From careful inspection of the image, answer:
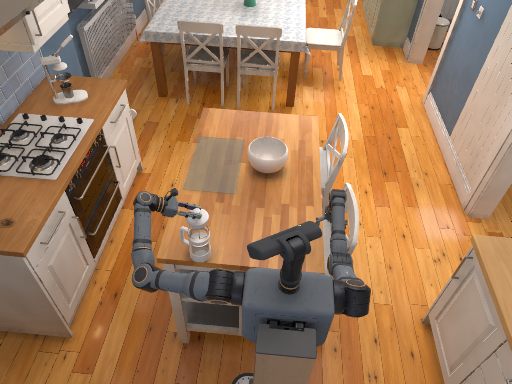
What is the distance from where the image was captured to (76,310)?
2692mm

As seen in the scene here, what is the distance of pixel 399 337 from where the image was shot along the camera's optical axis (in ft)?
8.671

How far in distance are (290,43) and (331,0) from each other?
11.462 ft

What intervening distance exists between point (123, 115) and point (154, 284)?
204.6 cm

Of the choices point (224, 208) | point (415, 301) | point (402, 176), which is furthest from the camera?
point (402, 176)

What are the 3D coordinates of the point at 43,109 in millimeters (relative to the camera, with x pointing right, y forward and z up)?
(-1443, 2747, 560)

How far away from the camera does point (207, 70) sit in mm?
4239

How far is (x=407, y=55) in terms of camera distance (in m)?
5.369

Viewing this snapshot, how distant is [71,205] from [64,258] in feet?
1.026

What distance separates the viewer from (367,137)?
4160 mm

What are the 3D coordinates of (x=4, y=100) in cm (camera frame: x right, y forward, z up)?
(-162.0, 260.6, 58.9)

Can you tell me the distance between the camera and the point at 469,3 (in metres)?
3.737

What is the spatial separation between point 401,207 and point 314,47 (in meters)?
2.250

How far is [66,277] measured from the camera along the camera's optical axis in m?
2.415

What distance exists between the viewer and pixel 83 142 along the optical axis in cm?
251.3

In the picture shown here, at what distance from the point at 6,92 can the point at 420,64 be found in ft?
15.626

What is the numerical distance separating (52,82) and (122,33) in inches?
97.10

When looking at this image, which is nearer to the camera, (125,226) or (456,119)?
(125,226)

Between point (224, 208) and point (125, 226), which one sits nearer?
point (224, 208)

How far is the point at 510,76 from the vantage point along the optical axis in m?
2.962

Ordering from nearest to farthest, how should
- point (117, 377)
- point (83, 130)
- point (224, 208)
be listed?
point (224, 208) < point (117, 377) < point (83, 130)

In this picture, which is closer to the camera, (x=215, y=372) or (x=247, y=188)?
(x=247, y=188)

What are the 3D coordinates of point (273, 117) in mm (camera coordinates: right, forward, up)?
(119, 2740, 504)
